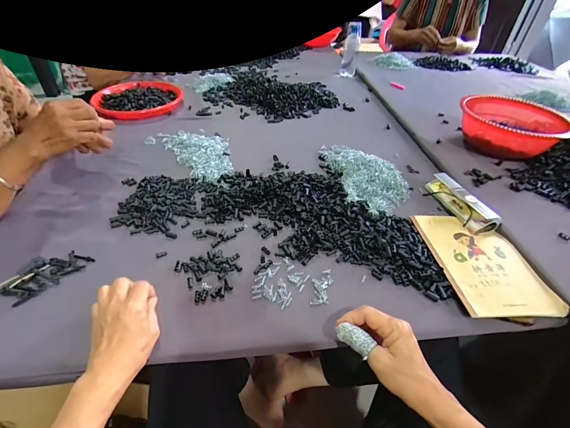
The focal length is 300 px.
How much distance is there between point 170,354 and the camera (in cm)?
36.5

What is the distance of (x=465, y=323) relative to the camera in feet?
1.344

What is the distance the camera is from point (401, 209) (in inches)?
23.29

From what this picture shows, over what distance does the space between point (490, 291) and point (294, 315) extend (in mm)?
292

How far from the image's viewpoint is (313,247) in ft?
1.630

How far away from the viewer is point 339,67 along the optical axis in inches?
53.98

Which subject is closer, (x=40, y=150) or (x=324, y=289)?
(x=324, y=289)

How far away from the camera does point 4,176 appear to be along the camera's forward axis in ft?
1.604

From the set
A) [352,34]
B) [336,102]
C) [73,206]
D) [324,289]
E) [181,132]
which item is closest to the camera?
[324,289]

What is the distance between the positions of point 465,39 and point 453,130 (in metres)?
1.194

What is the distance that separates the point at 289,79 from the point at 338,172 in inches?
29.12

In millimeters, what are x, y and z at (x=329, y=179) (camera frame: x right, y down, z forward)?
(96, -74, 641)

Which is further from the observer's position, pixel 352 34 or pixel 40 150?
pixel 352 34

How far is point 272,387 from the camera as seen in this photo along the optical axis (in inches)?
27.69

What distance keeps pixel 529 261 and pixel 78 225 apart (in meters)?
0.765

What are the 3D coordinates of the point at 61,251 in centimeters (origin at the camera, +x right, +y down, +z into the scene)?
(-35.5, 6.0, 47.8)

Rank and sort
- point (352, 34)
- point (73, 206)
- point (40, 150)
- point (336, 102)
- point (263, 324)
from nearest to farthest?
point (263, 324) → point (40, 150) → point (73, 206) → point (336, 102) → point (352, 34)

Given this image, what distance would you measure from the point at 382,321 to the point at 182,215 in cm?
38.6

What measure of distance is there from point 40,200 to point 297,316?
54.6 cm

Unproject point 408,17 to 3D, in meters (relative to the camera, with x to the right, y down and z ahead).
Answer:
(0.692, -1.100, 1.684)

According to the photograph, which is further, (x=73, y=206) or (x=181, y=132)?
(x=181, y=132)

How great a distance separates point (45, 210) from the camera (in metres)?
0.558

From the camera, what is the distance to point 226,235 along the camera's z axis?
51.5 cm
